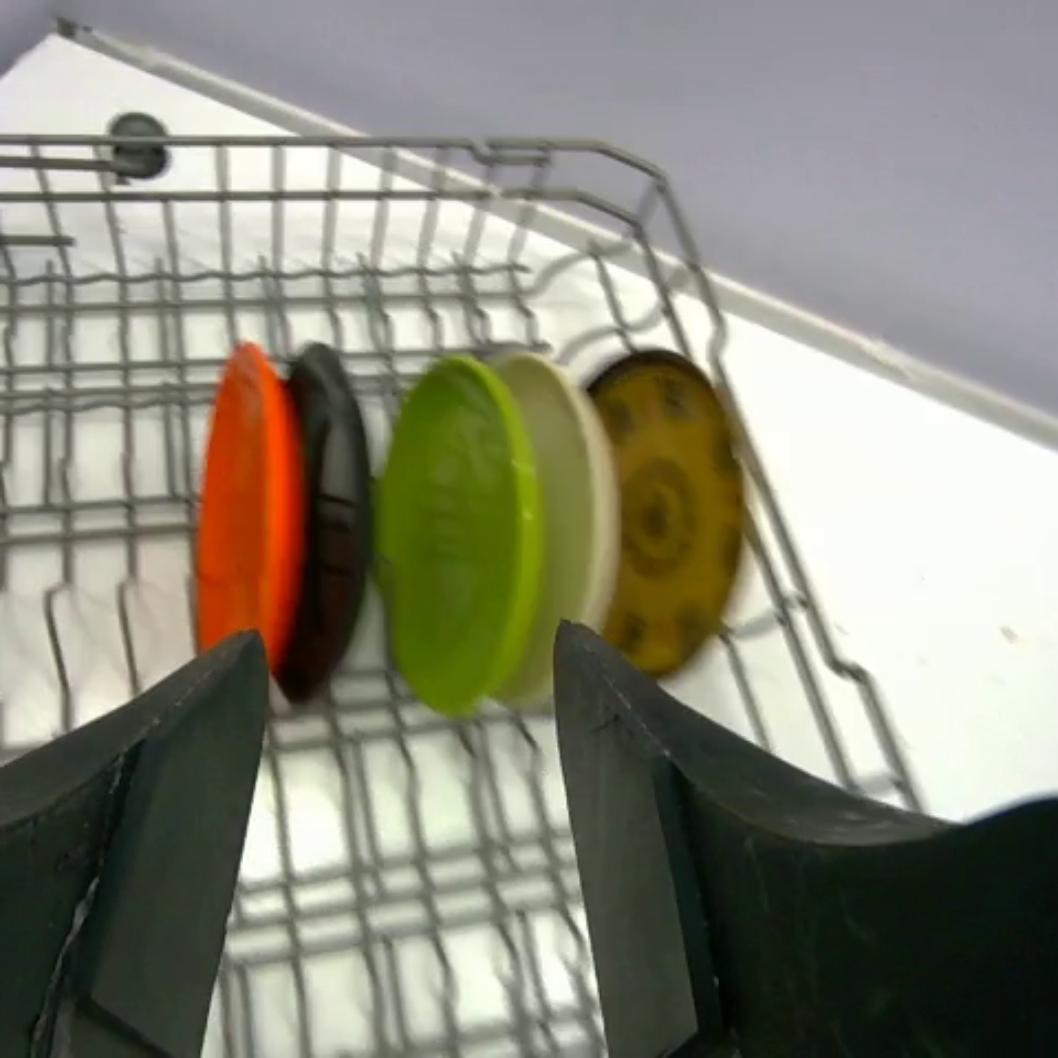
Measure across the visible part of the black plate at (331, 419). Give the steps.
Actual size ≈ 12.2 cm
Edges: (321, 689), (334, 350)
Size in the image = √((334 − 321)² + (689 − 350)²) = 339 px
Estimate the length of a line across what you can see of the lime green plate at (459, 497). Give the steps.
Actual size ≈ 14.1 cm
Edges: (460, 358), (460, 713)
Size in the image = 713 − 358 = 355 px
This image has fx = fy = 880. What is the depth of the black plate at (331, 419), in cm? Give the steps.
Depth = focal length × actual size / size in the image = 880 × 12.2 / 339 = 31.7 cm
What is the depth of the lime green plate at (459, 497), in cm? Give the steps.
Depth = focal length × actual size / size in the image = 880 × 14.1 / 355 = 35.0 cm
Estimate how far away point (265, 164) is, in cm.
54.6
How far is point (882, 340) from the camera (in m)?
0.579
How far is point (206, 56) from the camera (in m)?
0.584
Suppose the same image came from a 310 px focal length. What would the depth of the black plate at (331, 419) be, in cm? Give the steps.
Depth = focal length × actual size / size in the image = 310 × 12.2 / 339 = 11.2 cm
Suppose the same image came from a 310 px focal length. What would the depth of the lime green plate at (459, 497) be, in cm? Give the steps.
Depth = focal length × actual size / size in the image = 310 × 14.1 / 355 = 12.3 cm
